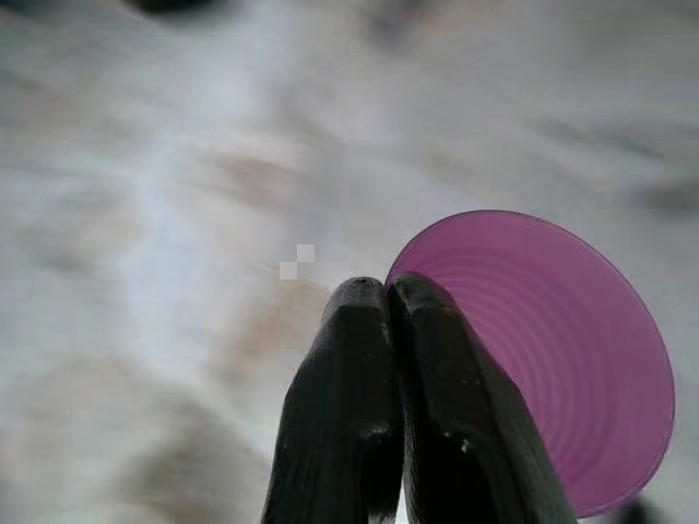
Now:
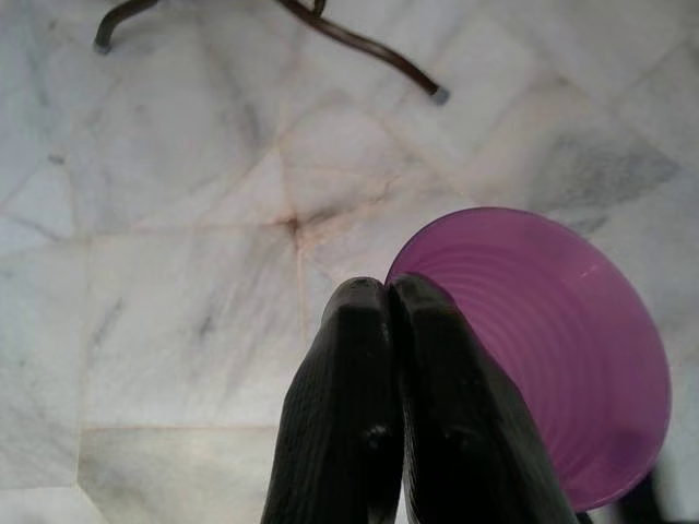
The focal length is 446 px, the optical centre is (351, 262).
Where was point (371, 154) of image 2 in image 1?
hidden
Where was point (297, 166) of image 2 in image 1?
hidden
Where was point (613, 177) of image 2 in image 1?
out of view
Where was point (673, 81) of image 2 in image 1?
out of view
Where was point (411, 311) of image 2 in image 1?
on the gripper
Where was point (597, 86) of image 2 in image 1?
out of view
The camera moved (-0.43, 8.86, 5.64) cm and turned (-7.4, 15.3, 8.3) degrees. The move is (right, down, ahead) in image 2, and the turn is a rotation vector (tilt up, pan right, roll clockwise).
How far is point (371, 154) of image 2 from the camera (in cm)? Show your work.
Match in image 1: hidden, so can't triangulate
Depth ≈ 74.2 cm
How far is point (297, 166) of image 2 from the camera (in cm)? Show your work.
Match in image 1: hidden, so can't triangulate
Depth ≈ 76.1 cm
